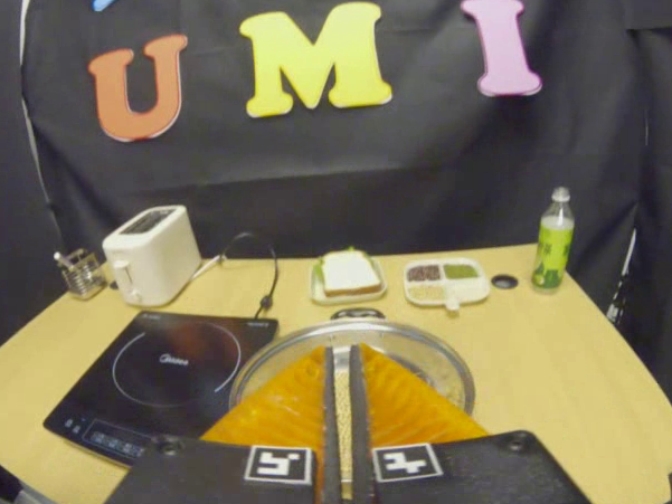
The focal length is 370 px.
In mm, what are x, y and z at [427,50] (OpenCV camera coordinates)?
(216, -516, 682)

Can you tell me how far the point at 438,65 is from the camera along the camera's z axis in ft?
2.271

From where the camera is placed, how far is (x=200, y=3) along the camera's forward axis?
0.663 m

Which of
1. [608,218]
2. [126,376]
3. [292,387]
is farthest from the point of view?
[608,218]

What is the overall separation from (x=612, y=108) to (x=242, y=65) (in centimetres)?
97.5

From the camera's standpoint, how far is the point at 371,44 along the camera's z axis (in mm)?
690

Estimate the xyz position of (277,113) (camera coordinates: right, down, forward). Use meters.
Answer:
(-0.139, -0.370, 0.783)

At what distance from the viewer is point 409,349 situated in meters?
0.426

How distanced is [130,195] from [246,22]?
0.612m

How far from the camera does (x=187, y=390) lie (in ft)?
1.290

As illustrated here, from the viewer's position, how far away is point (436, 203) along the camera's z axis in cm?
84.3

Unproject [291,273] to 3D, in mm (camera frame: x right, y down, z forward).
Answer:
(-95, 53, 764)

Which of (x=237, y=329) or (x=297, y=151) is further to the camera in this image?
(x=297, y=151)

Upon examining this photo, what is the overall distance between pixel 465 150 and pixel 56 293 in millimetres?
1302

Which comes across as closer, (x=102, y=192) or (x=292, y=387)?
(x=292, y=387)

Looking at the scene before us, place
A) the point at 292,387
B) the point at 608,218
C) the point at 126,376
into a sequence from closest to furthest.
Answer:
the point at 292,387
the point at 126,376
the point at 608,218

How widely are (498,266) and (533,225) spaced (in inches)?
10.11

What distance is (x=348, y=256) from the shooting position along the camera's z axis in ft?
2.412

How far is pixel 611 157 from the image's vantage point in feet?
2.366

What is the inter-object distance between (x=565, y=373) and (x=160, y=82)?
1.106 meters

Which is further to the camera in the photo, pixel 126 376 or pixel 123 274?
pixel 123 274

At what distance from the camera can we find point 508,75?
2.225 feet

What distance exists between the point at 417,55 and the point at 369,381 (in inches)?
32.19
